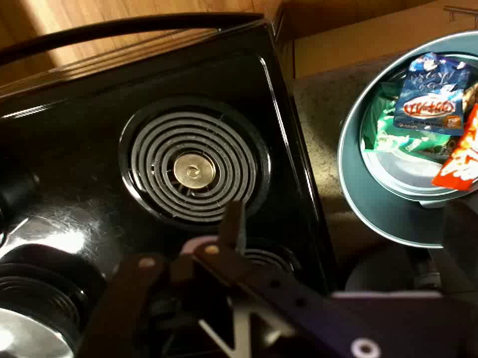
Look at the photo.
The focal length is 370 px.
Cutting the print down the middle and keeping only the left piece, would you still have most of the blue packet near (x=428, y=108)? No.
If the gripper is at the image centre, which way, right or left, must it move in the image to reach the blue packet near (x=428, y=108)? Right.
To slip past the green packet near (x=387, y=138) without contact, should the gripper travel along the right or left part of the frame? Left.
